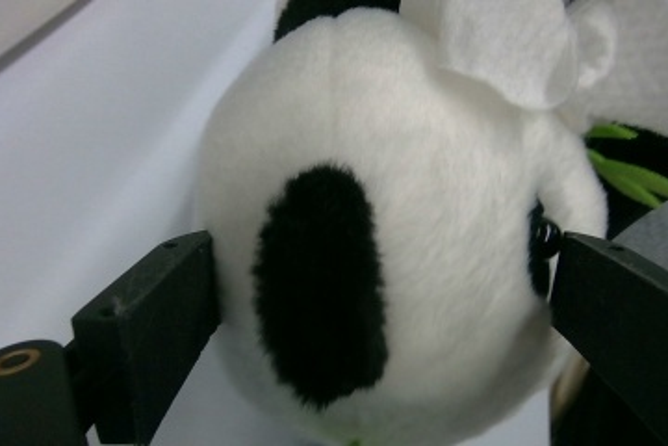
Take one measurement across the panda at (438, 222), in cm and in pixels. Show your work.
Physical span ≈ 10.1 cm
Endpoints: (199, 222), (605, 222)
Span in the image = 605 − 199 = 406 px
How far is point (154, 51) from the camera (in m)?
0.234
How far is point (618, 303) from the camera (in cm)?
7.5
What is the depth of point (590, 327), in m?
0.084
